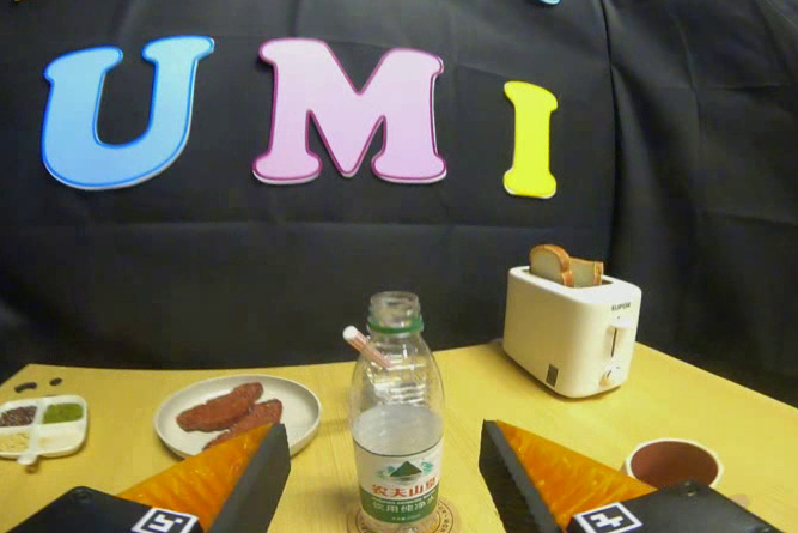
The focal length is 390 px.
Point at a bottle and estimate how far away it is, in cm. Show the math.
Location: (400, 391)
Edge pixels: (349, 415), (442, 415)
Apparent size = 442 - 349 = 93 px
Physical size ≈ 5.6 cm
Distance from the camera = focal length * physical size / apparent size = 390 * 5.6 / 93 = 23.5 cm
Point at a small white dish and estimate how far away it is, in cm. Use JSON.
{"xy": [299, 400], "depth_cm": 49.6}
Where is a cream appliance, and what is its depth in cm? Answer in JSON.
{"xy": [570, 325], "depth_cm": 47.3}
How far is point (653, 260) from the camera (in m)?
0.979
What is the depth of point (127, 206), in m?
0.555
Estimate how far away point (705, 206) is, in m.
0.819
